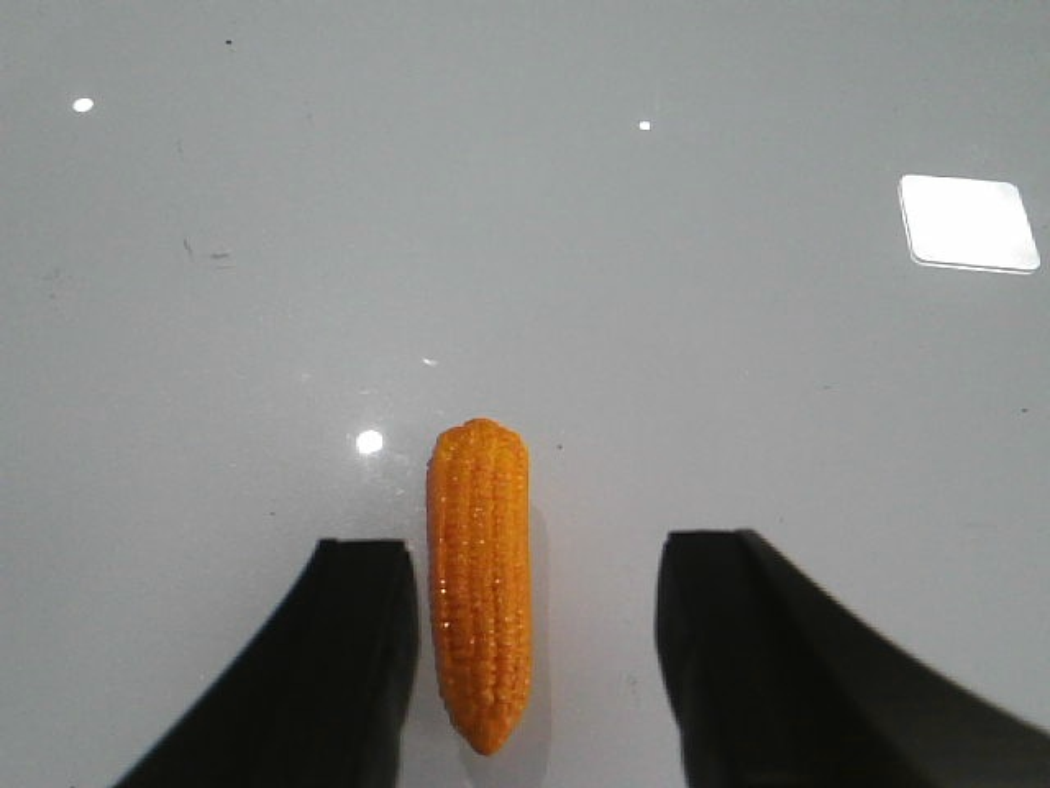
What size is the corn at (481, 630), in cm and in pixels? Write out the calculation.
Physical size ≈ 13.6 cm
Endpoints: (476, 419), (484, 754)
Size in pixels = √((484 - 476)² + (754 - 419)²) = 335 px
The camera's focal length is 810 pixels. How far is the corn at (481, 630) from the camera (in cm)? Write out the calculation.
Depth = focal length · physical size / size in pixels = 810 · 13.6 / 335 = 32.9 cm
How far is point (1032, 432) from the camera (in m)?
0.407
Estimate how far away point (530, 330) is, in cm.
44.5
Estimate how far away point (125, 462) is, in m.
0.397
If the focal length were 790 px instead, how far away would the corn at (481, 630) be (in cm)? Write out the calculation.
Depth = focal length · physical size / size in pixels = 790 · 13.6 / 335 = 32.1 cm
